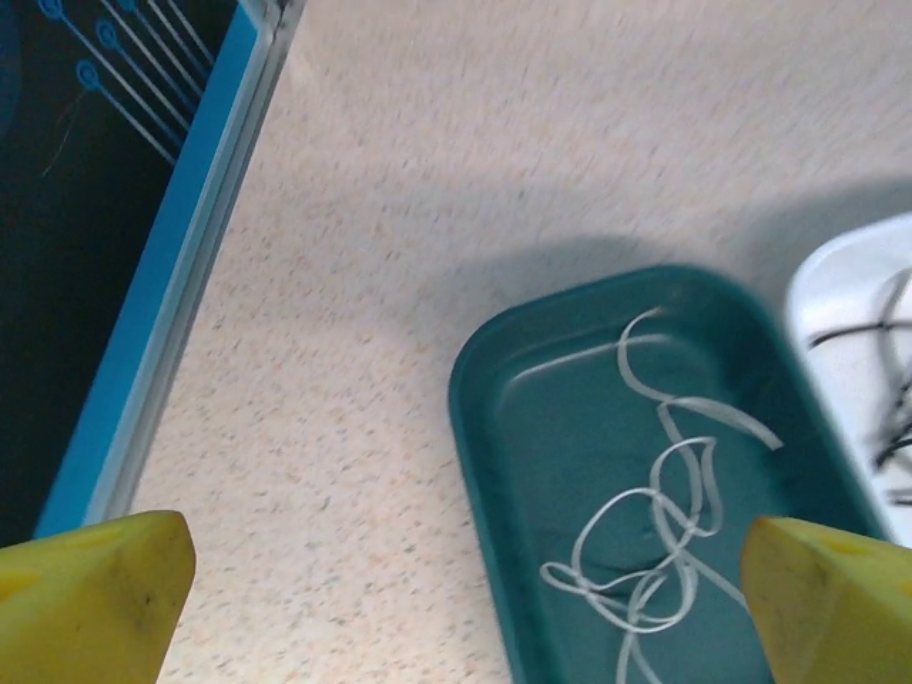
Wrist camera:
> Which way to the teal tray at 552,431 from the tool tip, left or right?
Pretty sure it's right.
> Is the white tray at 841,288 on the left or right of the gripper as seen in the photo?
The answer is right.
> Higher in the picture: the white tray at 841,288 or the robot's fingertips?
The white tray at 841,288 is higher in the picture.
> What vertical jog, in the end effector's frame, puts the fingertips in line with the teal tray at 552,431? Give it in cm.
Move the gripper 12.0 cm down.
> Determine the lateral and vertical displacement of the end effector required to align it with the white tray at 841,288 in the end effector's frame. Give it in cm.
Shift 21.4 cm right and 4.3 cm down.
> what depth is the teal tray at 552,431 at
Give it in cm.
The depth is 32.2 cm.
